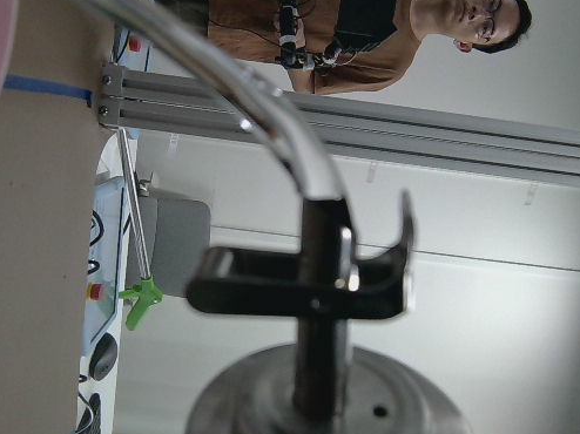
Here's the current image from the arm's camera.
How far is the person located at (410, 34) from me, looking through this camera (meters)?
The camera is 1.65 meters from the person located at (410, 34).
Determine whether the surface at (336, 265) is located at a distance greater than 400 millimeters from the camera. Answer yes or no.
no
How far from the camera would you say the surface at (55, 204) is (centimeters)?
Maybe 49 centimeters.
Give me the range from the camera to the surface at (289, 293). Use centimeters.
19 centimeters, roughly.
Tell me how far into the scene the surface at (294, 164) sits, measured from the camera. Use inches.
8 inches, roughly.
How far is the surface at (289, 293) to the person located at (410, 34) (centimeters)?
Approximately 161 centimeters.
